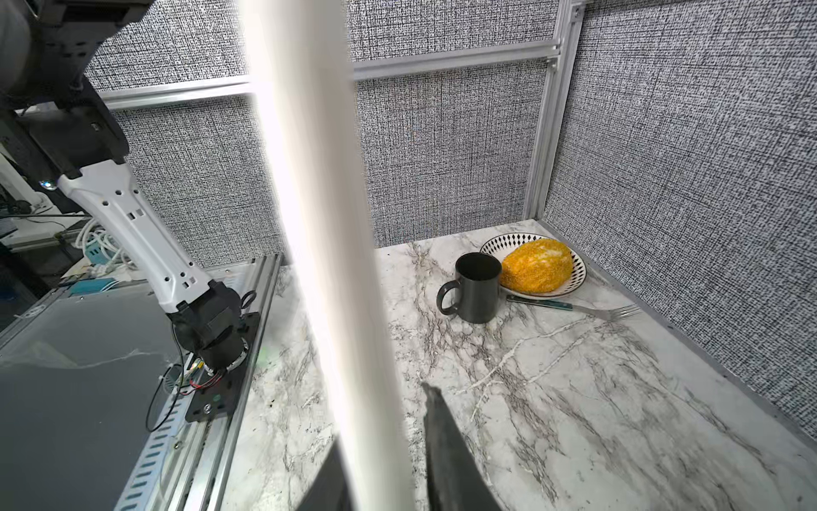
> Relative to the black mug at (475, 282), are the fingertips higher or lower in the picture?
In the picture, the fingertips appear lower than the black mug at (475, 282).
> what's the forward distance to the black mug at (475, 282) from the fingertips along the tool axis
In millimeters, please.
I'd say 346 millimeters.
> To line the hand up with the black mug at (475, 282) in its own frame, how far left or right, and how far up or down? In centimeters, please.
It's 12.6 centimeters right and 17.6 centimeters down in the gripper's frame.
